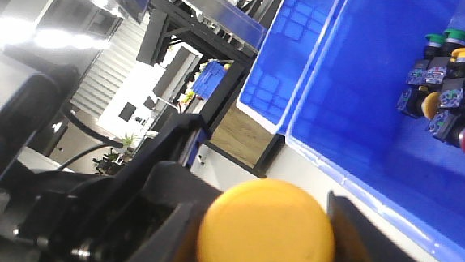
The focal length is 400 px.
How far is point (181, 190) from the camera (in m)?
0.174
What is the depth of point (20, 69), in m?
0.155
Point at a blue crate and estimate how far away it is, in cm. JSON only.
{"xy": [281, 70], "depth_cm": 101.3}
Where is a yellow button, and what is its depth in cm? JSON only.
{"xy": [267, 242], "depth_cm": 10.5}
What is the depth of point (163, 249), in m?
0.086
